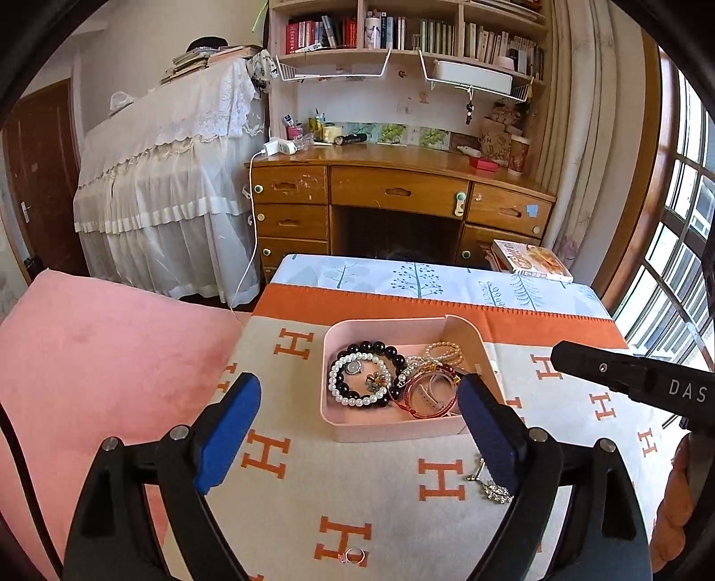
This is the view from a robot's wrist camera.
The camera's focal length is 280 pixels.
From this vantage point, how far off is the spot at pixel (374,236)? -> approx. 52.3 inches
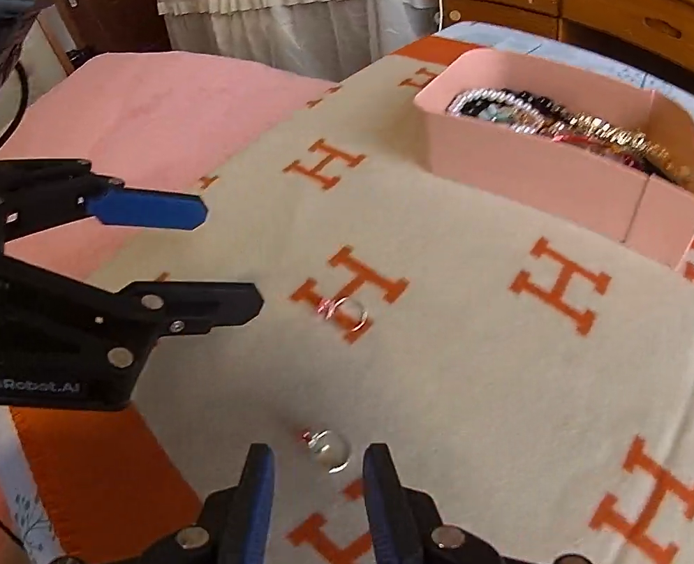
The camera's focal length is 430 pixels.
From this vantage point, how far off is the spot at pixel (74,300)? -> approx. 4.3 inches
